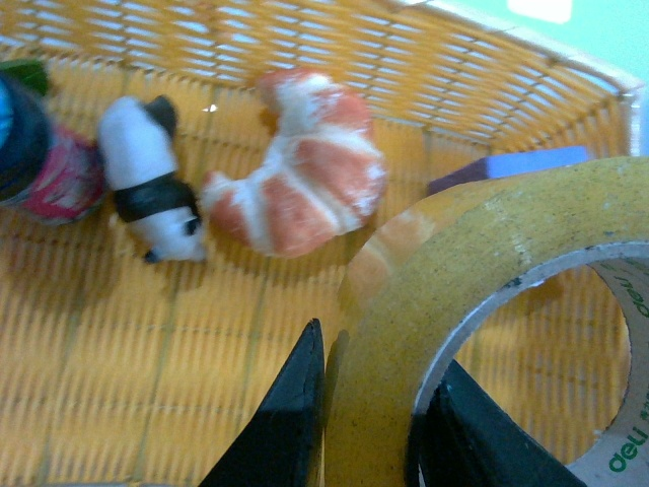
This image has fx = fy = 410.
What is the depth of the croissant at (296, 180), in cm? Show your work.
Physical size ≈ 9.0 cm
Edges: (259, 251), (347, 88)
Size in the image = √((347 − 259)² + (251 − 88)²) = 185 px
Depth = focal length × physical size / size in the image = 410 × 9.0 / 185 = 19.9 cm
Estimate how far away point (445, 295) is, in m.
0.070
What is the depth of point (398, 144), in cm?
25.1
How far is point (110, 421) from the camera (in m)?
0.199
